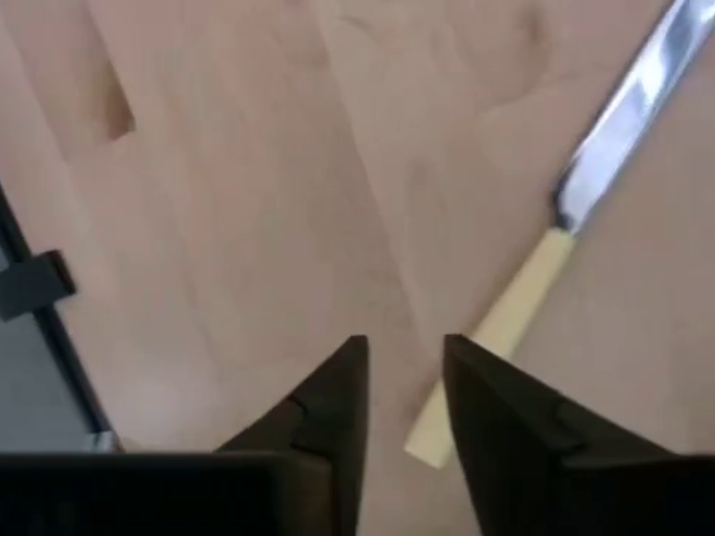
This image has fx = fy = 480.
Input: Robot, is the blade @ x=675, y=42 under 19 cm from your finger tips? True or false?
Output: True.
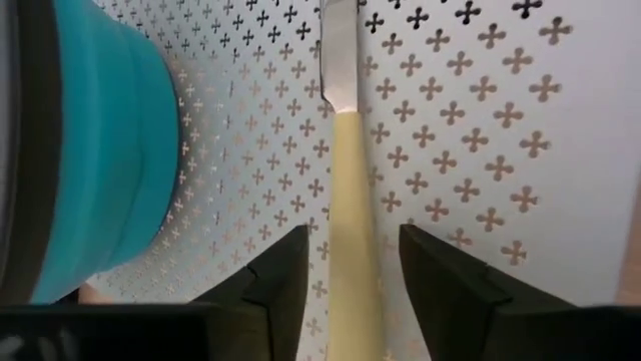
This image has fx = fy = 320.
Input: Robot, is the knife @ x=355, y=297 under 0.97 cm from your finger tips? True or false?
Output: False.
